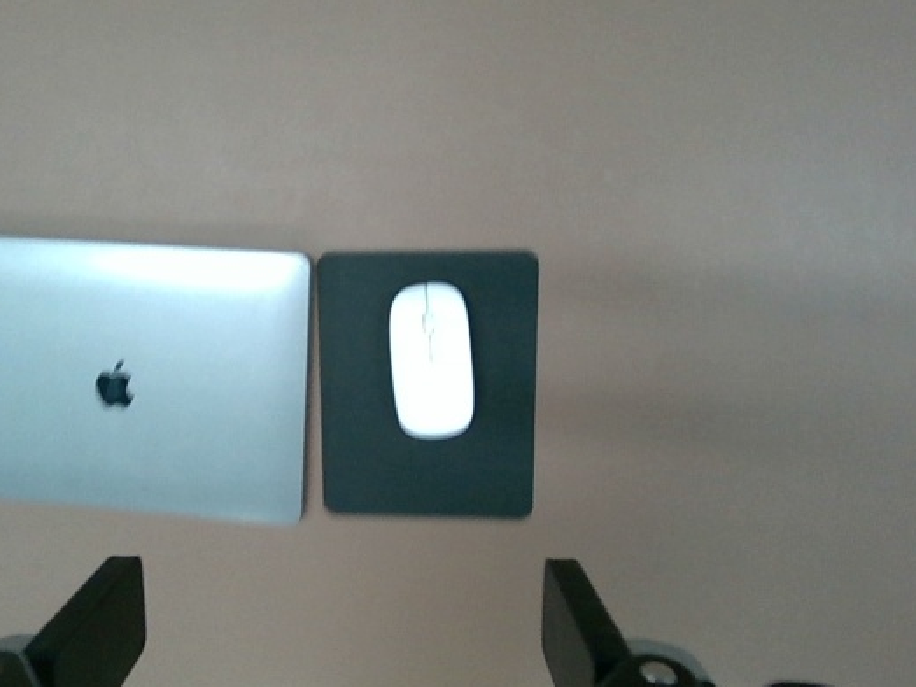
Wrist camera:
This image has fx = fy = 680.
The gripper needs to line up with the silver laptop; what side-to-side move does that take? 8.1 inches left.
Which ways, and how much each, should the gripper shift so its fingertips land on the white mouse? 1.6 inches right, then 1.8 inches up, then 13.3 inches forward.
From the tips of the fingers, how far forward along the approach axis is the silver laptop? 14.4 inches.
